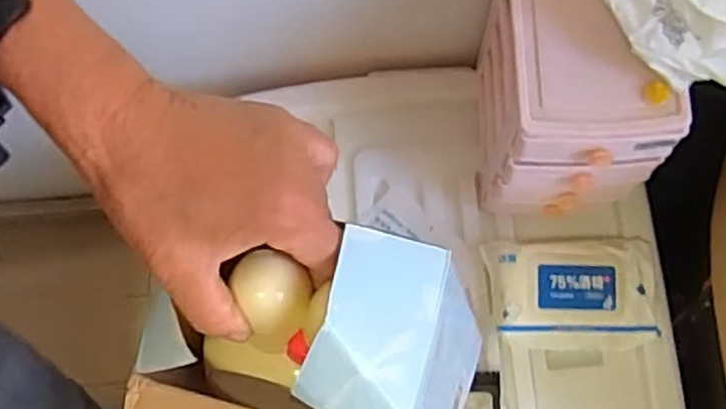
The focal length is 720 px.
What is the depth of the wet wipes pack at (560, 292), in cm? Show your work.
Endpoints: (489, 286), (655, 286)
Real span ≈ 16.5 cm
Apparent span = 655 - 489 = 166 px
Distance = focal length · real span / apparent span = 720 · 16.5 / 166 = 71.6 cm
